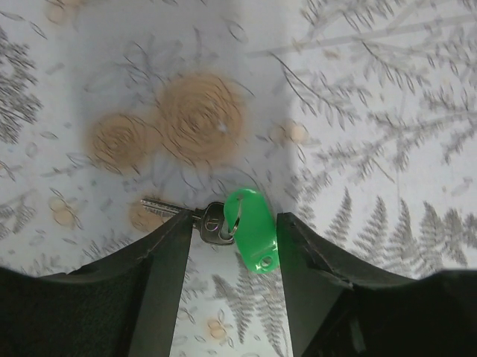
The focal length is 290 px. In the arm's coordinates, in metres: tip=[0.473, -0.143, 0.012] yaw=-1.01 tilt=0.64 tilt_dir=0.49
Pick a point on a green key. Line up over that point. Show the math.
Green key: at (249, 217)
Going straight down, the gripper lands at: (232, 218)
Offset right in the picture ~ 0.008 m
Offset up in the picture ~ 0.002 m
Picture right, in the arm's axes = (cos(yaw), sin(yaw)) = (cos(-1.01), sin(-1.01)) = (0.532, -0.847)
Picture up, in the arm's axes = (-sin(yaw), cos(yaw)) = (0.847, 0.532)
Move = offset right * picture right + offset up * picture up = 0.008 * (0.532, -0.847) + 0.002 * (0.847, 0.532) = (0.006, -0.006) m
Target = tip + move = (0.473, -0.143) + (0.006, -0.006) = (0.479, -0.149) m
Distance to move = sqrt(0.006**2 + (-0.006)**2) = 0.008 m
Lined up to begin with (within 0.02 m)? 0.008 < 0.02, so yes
